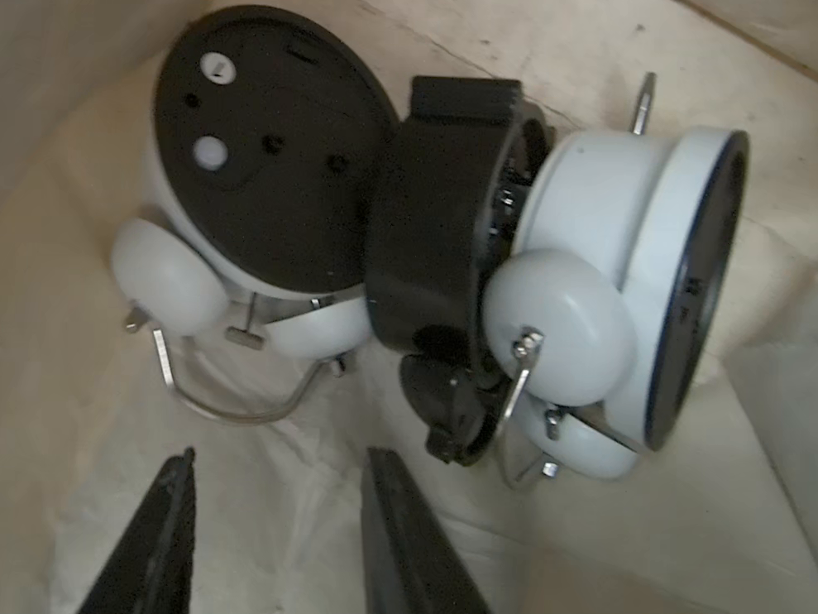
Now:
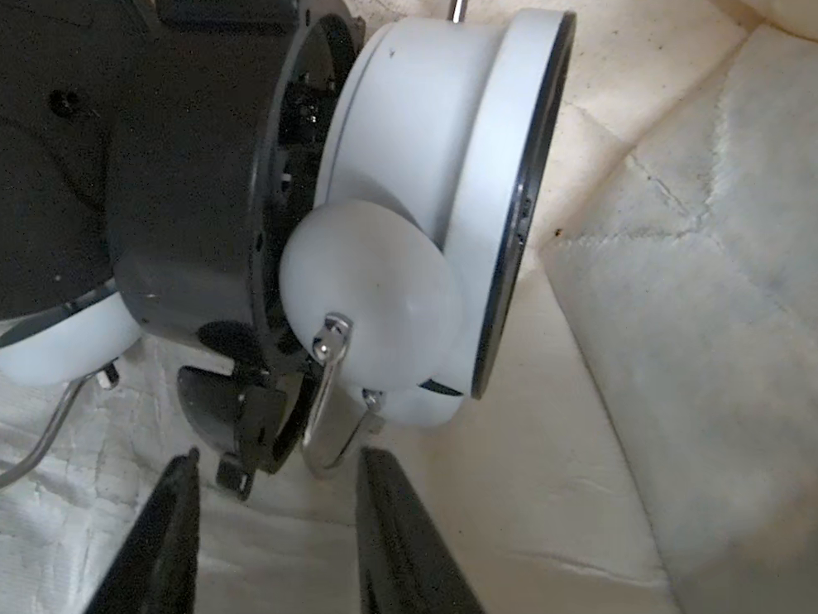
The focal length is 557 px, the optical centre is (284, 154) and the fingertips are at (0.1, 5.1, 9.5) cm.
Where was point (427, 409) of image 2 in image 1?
[602, 459]
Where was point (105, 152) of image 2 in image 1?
[365, 196]
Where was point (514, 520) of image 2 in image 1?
[688, 578]
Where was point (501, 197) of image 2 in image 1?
[670, 260]
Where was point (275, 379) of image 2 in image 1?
[473, 376]
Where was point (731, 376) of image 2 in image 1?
out of view
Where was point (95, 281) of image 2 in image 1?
[351, 282]
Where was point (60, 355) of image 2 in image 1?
[320, 330]
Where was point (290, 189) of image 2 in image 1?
[494, 240]
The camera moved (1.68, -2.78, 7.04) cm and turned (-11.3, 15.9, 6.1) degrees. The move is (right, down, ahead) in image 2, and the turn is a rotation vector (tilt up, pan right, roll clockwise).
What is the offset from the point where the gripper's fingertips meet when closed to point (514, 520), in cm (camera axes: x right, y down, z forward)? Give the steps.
Match in image 1: (688, 578)
Lens distortion: small
Without the rotation = (688, 578) rotated by (11.3, -15.9, -6.1) degrees = (487, 356)
Parallax in y = 356 − 520 = -164 px
Pixels from centre = 356 − 154 = 202 px
Depth = (focal length × move down − pixels from centre × move ahead) ÷ parallax = (557 × (-2.78) − 202 × 7.04) ÷ (-164) = (-1548.46 − 1422.08) ÷ (-164) = -2970.54 ÷ (-164) = 18.1 cm
Right of the camera ≈ 7.5 cm
Down from the camera ≈ 11.1 cm
Offset = (right, down, depth) − fingertips = (7.5, 11.1, 18.1) − (0.1, 5.1, 9.5) = (7.4, 6.0, 8.6) cm
Would closing now pinch that exact spot? no
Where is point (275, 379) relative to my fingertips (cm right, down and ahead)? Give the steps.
Match in image 1: (473, 376)
Lens distortion: small
Without the rotation = (473, 376) rotated by (11.3, -15.9, -6.1) degrees = (321, 237)
Parallax in y = 237 − 379 = -142 px
Pixels from centre = 237 − 154 = 83 px
Depth = (focal length × move down − pixels from centre × move ahead) ÷ parallax = (557 × (-2.78) − 83 × 7.04) ÷ (-142) = (-1548.46 − 584.32) ÷ (-142) = -2132.78 ÷ (-142) = 15.0 cm
Right of the camera ≈ -0.2 cm
Down from the camera ≈ 5.6 cm
Offset = (right, down, depth) − fingertips = (-0.2, 5.6, 15.0) − (0.1, 5.1, 9.5) = (-0.3, 0.5, 5.5) cm
Would closing now pinch that exact spot? no
